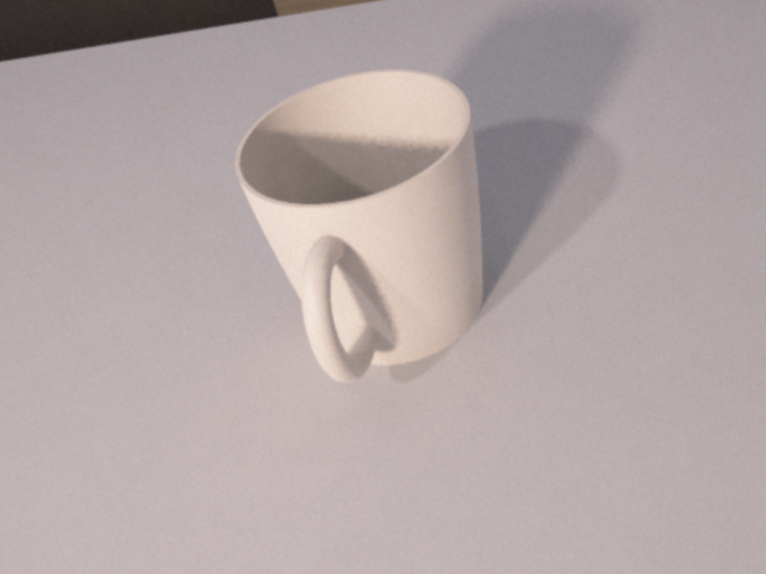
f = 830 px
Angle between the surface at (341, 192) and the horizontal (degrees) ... 84
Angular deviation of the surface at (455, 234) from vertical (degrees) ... 5
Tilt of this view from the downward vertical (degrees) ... 49
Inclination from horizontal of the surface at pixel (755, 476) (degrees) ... 0
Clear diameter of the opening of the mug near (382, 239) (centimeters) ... 8.5
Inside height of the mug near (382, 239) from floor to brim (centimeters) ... 8.3
